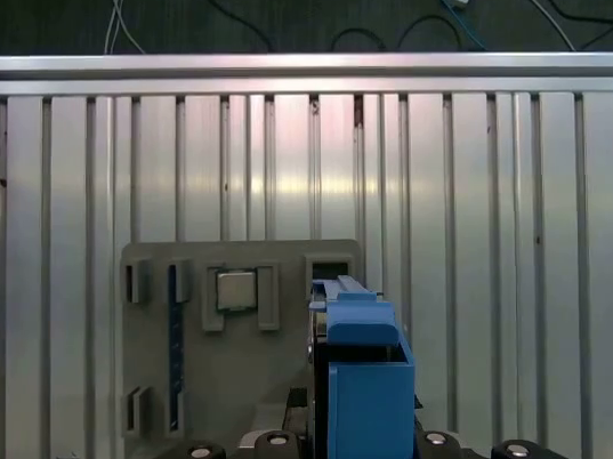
The spot at pixel (83, 31) has a depth from the camera of 1277mm.
The processor chip at pixel (236, 289) lies at roughly 384mm from the camera.
In this image, the depth of the spot at pixel (163, 2) is roughly 1270mm.
The camera sees the spot at pixel (457, 75) at a depth of 410mm.
